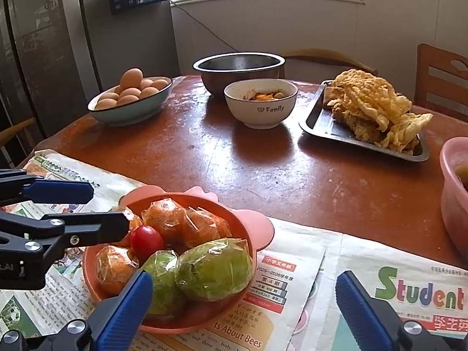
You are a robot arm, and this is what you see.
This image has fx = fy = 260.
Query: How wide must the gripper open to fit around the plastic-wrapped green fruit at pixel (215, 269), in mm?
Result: 53 mm
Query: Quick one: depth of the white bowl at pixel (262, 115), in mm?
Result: Somewhere near 355 mm.
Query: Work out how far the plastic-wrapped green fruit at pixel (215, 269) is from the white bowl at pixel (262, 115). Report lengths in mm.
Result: That's roughly 266 mm.
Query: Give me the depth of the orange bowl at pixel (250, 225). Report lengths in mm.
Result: Around 220 mm.
